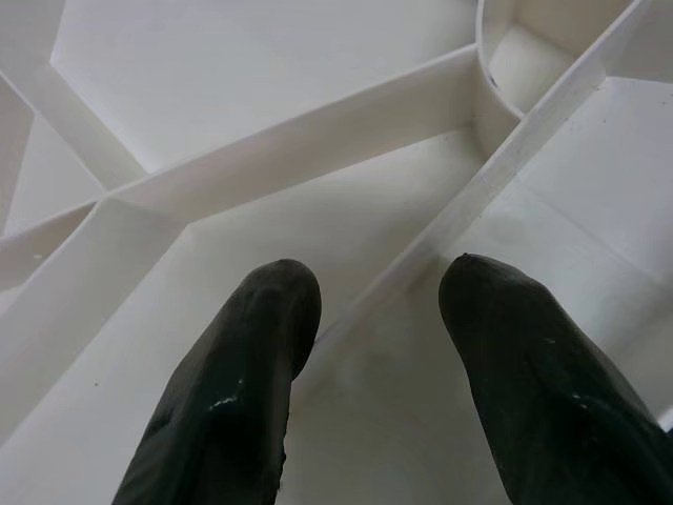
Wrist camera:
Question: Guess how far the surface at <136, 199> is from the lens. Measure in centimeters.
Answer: 14 centimeters

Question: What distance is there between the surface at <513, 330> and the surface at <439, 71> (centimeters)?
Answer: 7 centimeters

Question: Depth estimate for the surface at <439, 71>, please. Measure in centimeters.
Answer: 11 centimeters

